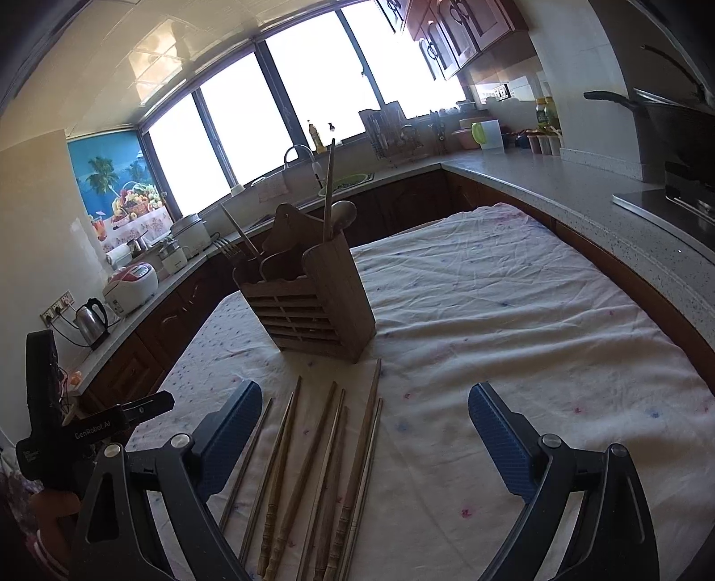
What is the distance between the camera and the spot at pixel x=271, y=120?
The camera is 1663 mm from the spot at pixel x=271, y=120.
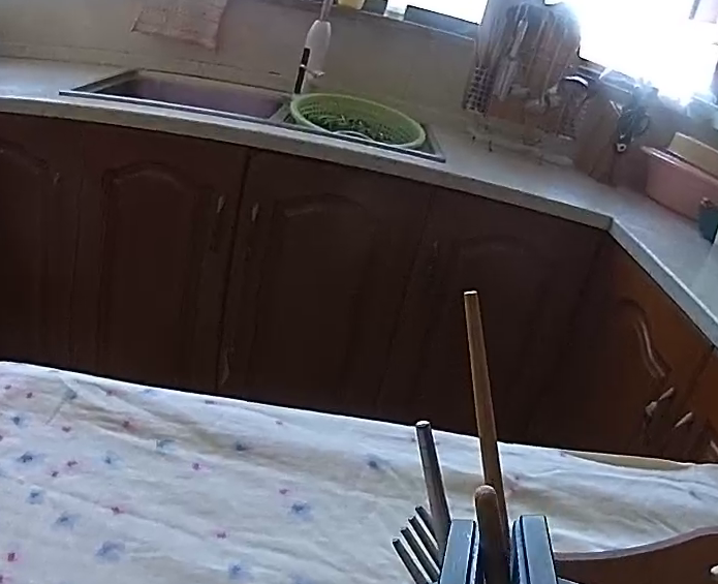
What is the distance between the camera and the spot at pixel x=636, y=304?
The camera is 1029 mm from the spot at pixel x=636, y=304.
